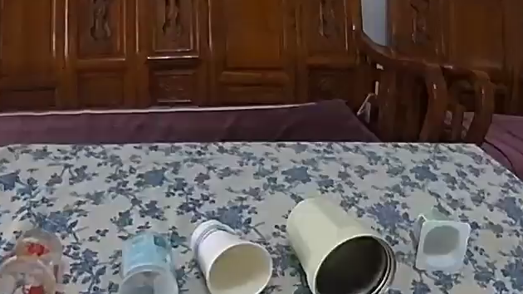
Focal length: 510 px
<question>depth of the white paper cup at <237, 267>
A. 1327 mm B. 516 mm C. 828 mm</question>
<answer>B.</answer>
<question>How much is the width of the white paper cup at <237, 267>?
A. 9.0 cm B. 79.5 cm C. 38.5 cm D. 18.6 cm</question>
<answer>A.</answer>
